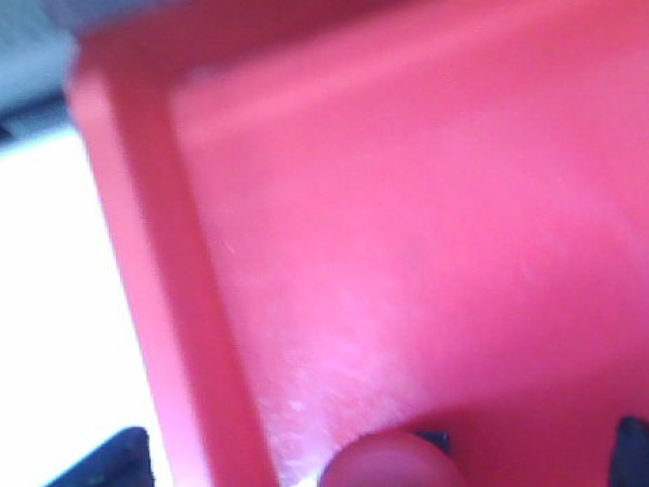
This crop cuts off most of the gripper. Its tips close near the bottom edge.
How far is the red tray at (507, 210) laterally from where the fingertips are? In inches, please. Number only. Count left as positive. -1.6
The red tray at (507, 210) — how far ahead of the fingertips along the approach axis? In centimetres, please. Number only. 14.2
